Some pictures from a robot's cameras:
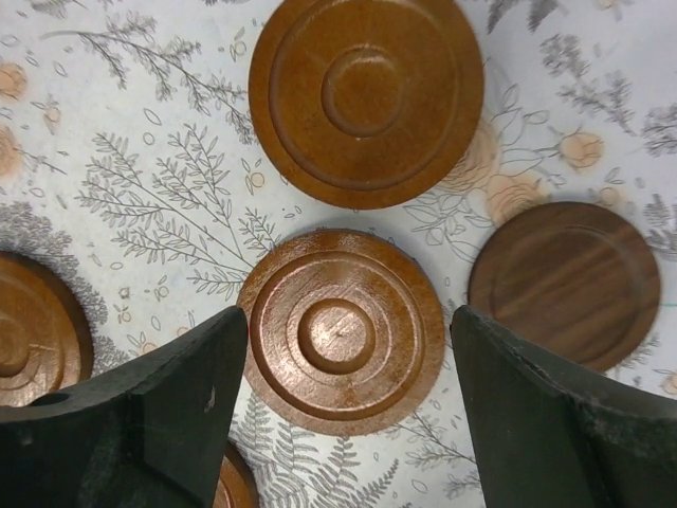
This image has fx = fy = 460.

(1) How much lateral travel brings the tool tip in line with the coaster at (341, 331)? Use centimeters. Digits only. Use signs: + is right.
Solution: -0.5
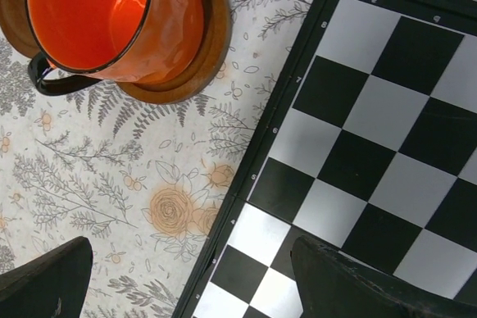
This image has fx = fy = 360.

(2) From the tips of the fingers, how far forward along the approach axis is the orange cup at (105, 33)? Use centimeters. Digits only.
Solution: 19.1
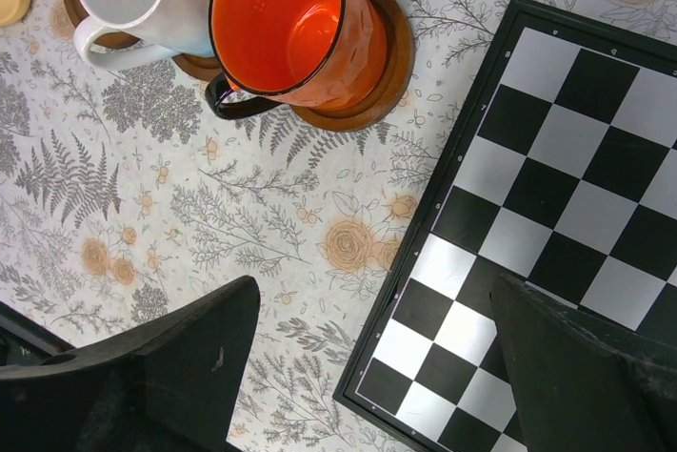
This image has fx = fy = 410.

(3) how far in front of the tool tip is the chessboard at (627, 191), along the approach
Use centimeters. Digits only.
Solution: 9.6
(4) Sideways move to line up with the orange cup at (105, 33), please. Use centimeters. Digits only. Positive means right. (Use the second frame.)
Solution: -6.7
